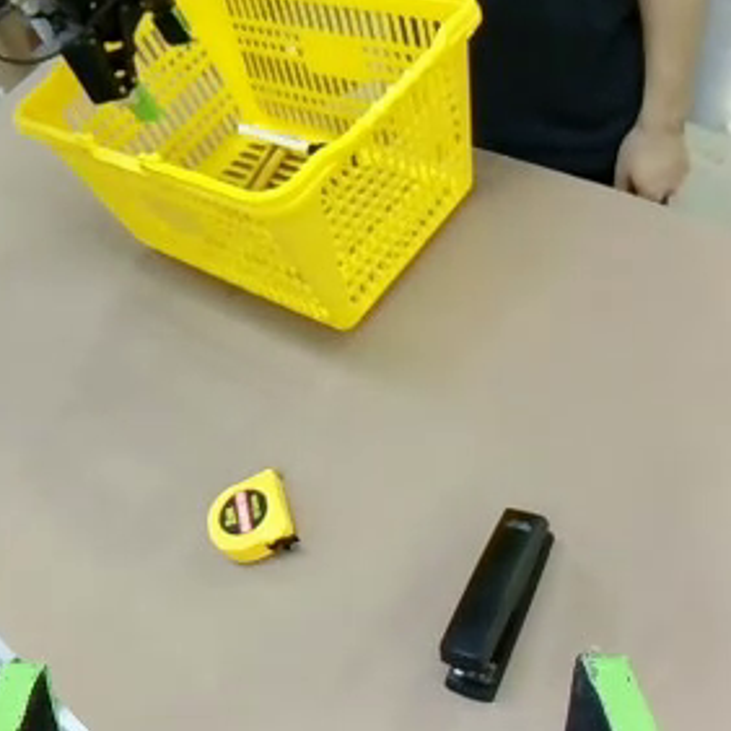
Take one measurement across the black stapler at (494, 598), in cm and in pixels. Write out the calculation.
Physical size ≈ 11.9 cm
Edge pixels: (459, 694), (526, 514)
Size in pixels = √((526 - 459)² + (694 - 514)²) = 192 px
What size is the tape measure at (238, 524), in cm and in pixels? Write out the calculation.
Physical size ≈ 5.8 cm
Edge pixels: (212, 535), (286, 505)
Size in pixels = √((286 - 212)² + (535 - 505)²) = 80 px
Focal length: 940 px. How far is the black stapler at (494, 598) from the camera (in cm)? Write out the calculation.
Depth = focal length · physical size / size in pixels = 940 · 11.9 / 192 = 58.3 cm
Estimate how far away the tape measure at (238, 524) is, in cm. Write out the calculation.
Depth = focal length · physical size / size in pixels = 940 · 5.8 / 80 = 68.2 cm
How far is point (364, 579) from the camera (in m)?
0.631
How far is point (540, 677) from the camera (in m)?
0.550
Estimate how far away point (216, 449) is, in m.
0.739
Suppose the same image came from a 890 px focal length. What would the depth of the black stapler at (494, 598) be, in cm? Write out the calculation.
Depth = focal length · physical size / size in pixels = 890 · 11.9 / 192 = 55.2 cm
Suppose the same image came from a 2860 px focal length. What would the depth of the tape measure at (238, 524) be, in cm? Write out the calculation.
Depth = focal length · physical size / size in pixels = 2860 · 5.8 / 80 = 207.3 cm
